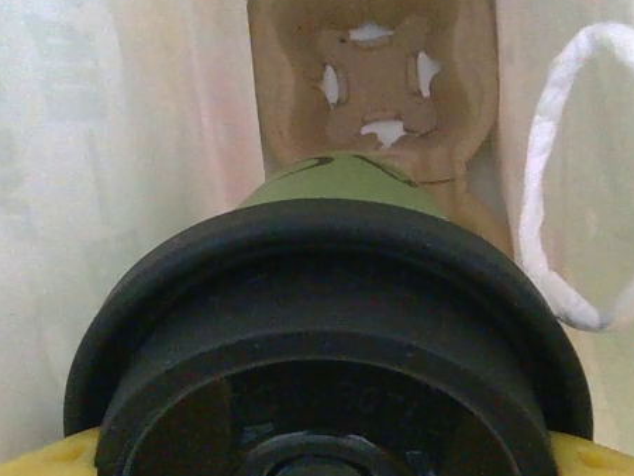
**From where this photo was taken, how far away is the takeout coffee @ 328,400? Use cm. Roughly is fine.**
Somewhere near 7 cm.

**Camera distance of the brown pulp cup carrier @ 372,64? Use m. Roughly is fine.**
0.28 m from the camera.

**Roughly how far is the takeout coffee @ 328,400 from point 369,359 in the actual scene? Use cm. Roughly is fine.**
roughly 1 cm

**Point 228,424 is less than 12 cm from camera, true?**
Yes.

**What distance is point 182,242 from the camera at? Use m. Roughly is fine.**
The camera is 0.08 m from point 182,242.

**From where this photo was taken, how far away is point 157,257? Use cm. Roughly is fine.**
8 cm, roughly.

